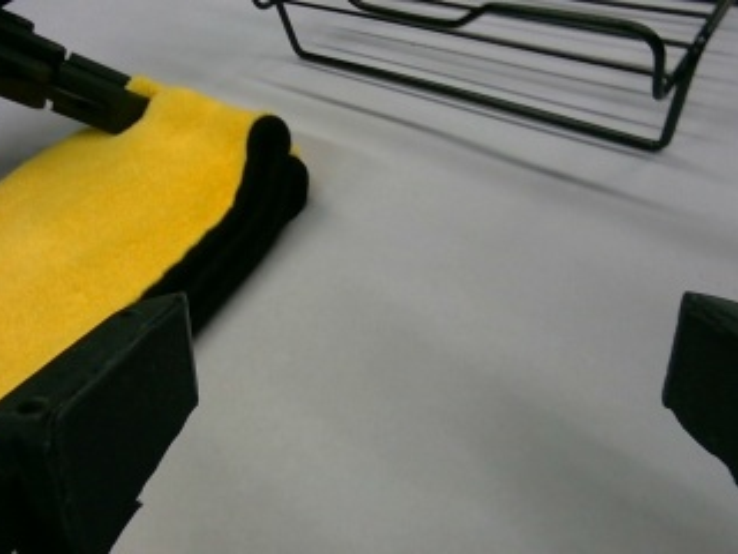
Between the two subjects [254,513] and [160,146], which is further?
[160,146]

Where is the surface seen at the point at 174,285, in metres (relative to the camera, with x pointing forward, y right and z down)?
(0.185, -0.071, 0.003)

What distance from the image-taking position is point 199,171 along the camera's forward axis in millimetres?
219

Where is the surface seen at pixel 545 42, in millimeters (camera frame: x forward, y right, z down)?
(241, 86, -114)

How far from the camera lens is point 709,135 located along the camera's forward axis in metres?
0.185

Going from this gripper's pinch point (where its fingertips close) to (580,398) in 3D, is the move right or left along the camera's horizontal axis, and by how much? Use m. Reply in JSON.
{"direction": "right", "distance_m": 0.048}

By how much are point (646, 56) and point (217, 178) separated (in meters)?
0.196

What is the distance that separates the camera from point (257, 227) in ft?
0.641

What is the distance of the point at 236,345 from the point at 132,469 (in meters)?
0.105

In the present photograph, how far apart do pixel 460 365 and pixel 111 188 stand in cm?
17.3

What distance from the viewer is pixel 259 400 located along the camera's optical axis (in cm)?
16.4

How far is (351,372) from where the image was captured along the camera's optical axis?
162 mm

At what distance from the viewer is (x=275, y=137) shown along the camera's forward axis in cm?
19.3

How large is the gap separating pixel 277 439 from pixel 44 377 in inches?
3.78

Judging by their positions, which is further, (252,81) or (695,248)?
(252,81)

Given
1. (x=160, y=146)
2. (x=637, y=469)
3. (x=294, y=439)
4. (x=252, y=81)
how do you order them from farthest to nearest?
(x=252, y=81) > (x=160, y=146) > (x=294, y=439) > (x=637, y=469)

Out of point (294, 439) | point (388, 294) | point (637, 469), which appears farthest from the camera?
point (388, 294)

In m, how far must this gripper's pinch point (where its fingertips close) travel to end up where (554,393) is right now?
0.058

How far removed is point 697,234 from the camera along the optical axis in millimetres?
161

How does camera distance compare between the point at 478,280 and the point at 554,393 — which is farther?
the point at 478,280

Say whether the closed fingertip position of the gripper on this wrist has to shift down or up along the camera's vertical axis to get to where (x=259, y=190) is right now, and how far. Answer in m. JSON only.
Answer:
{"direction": "up", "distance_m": 0.040}

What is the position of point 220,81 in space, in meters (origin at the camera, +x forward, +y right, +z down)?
(0.290, -0.085, -0.112)

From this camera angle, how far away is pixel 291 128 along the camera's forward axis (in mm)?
247

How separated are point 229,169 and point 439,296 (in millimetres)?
107

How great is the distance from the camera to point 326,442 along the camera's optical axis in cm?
15.0

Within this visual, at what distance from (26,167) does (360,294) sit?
0.639ft

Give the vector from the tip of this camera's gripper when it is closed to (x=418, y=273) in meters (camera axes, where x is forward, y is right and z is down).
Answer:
(0.066, 0.006, -0.008)
